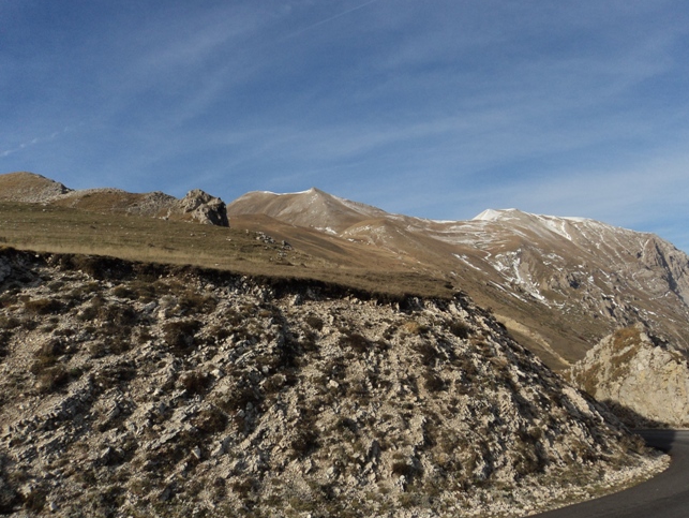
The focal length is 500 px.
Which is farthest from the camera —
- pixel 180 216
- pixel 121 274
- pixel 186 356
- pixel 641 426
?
pixel 180 216

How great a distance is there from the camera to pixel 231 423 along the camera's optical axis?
63.7ft

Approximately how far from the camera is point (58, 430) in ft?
56.8

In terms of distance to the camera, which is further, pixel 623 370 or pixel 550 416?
pixel 623 370

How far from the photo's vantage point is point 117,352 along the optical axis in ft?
69.4

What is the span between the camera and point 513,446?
74.0ft

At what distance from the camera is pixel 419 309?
3242 cm

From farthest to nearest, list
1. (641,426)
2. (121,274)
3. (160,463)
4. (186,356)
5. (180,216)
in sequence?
(180,216), (641,426), (121,274), (186,356), (160,463)

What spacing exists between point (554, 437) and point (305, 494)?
13820 mm

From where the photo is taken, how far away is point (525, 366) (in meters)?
30.7

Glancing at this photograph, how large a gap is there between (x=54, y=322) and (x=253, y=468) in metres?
11.0

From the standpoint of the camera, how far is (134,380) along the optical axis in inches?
790

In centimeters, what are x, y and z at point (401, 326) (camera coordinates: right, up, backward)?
(336, -398, -2932)

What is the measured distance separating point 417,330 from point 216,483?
591 inches

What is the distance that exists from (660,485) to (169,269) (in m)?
26.2

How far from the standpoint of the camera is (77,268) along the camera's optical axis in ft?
87.3

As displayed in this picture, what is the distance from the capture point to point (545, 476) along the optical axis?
21.4 metres

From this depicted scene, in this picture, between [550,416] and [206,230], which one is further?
[206,230]

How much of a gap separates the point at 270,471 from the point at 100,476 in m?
5.38

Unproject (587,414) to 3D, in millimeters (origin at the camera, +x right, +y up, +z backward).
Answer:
(14311, -9156, -28612)

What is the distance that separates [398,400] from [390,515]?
6.71 meters

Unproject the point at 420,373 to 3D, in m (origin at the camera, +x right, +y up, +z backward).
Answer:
(3.93, -5.91, -25.60)

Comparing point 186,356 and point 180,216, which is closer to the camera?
point 186,356
